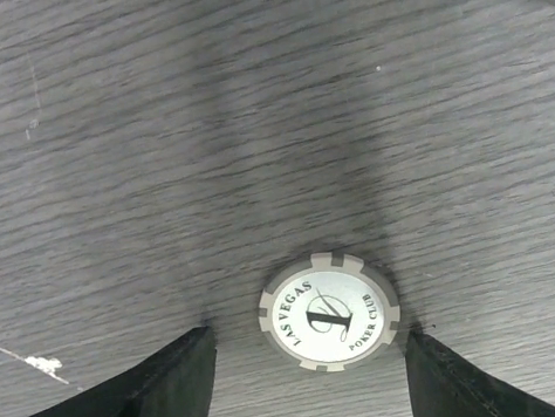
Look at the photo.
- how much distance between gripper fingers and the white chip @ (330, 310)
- 1.4 cm
